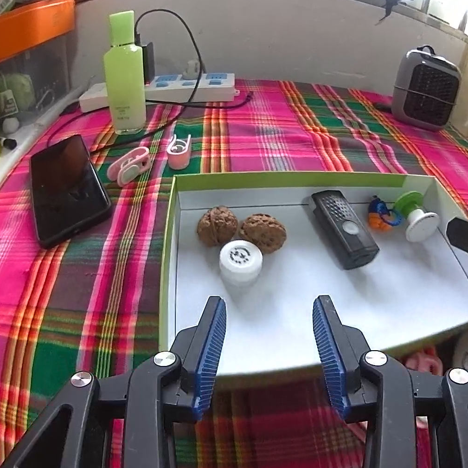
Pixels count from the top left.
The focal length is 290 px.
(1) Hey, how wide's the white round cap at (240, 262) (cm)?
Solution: 2.7
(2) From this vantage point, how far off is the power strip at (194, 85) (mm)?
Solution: 376
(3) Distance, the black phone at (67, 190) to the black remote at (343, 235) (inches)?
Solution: 9.6
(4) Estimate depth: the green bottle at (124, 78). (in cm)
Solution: 26.1
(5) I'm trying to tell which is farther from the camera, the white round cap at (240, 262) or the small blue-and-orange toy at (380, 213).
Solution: small blue-and-orange toy
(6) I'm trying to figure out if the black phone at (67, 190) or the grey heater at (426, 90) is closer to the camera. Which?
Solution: black phone
